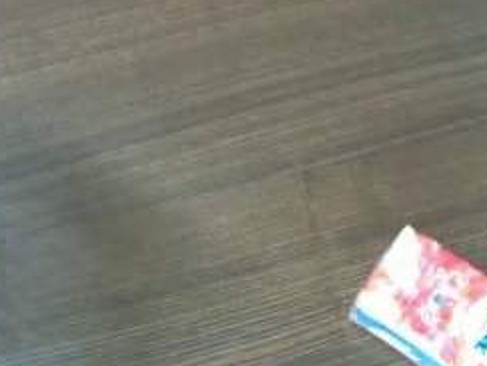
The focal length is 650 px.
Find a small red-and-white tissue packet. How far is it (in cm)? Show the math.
Position in the image: (434, 305)
Opposite edges: (411, 357), (468, 265)
Size in the image = √((468 − 411)² + (357 − 265)²) = 108 px
Physical size ≈ 5.4 cm
Depth = focal length × physical size / size in the image = 650 × 5.4 / 108 = 32.5 cm
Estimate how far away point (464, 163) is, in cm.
37.5
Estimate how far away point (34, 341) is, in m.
0.323
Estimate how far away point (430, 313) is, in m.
0.314
